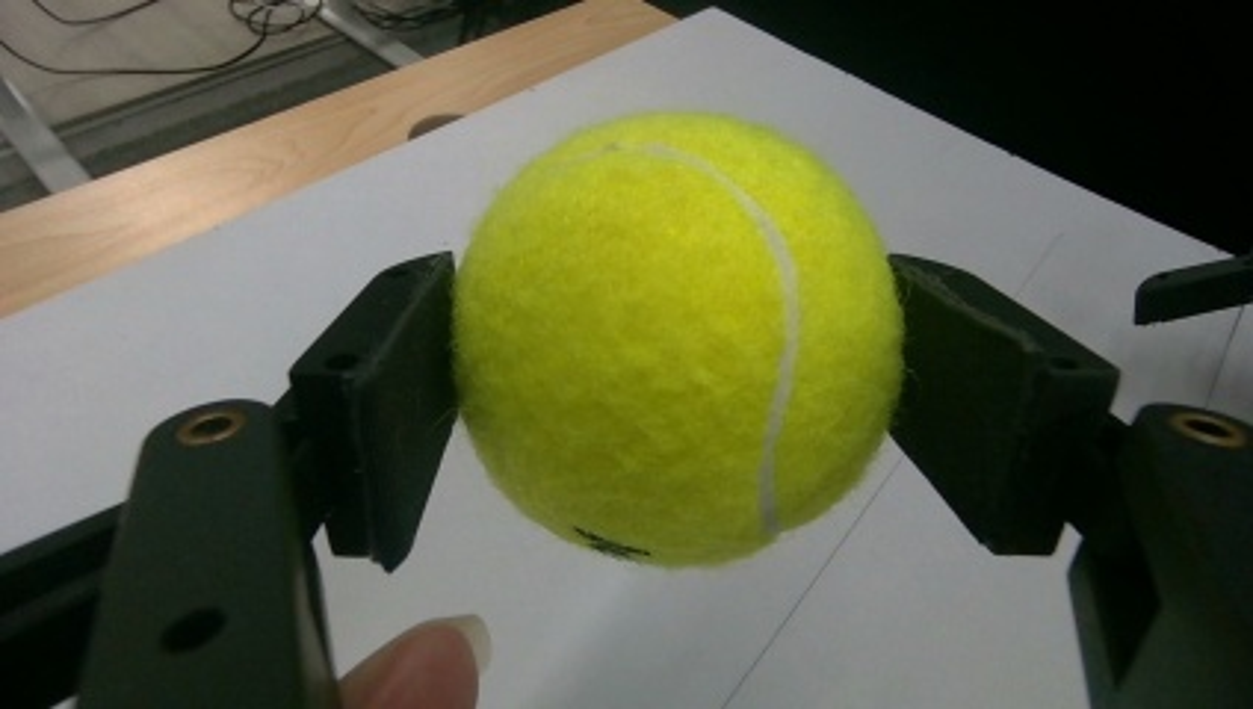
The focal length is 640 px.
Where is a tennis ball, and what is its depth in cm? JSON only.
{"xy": [675, 311], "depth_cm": 8.0}
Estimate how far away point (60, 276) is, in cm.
30.2
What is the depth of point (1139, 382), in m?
0.30
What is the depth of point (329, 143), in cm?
38.6
